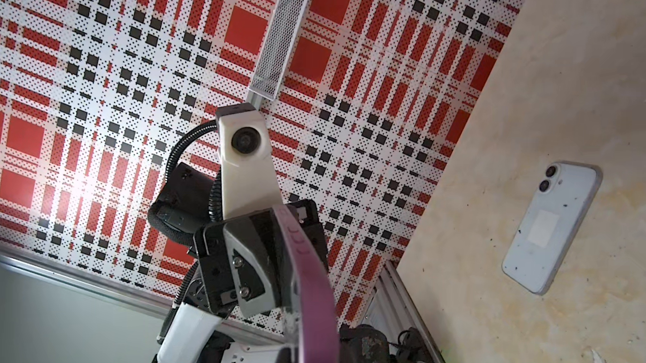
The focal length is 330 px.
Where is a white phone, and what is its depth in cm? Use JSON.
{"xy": [564, 193], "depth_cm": 38.3}
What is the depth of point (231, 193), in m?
0.247
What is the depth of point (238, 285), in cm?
23.8
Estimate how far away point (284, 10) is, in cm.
61.6
